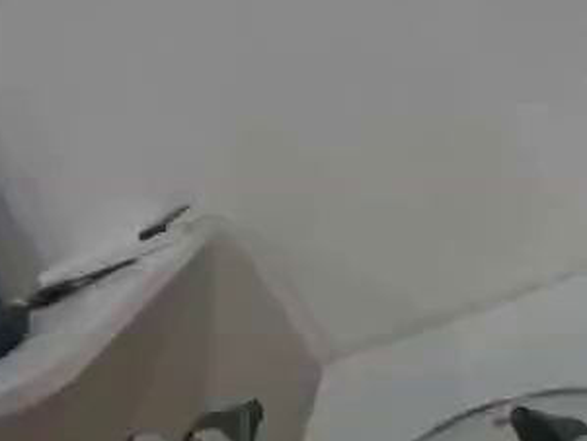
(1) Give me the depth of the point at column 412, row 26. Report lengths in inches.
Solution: 24.6 in
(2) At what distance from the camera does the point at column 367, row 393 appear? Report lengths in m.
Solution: 0.632 m
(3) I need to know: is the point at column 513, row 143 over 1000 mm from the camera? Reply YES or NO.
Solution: NO
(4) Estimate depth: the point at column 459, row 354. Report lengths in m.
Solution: 0.620 m
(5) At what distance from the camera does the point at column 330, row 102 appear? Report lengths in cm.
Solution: 66.1 cm
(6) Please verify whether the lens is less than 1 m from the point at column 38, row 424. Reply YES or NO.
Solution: YES
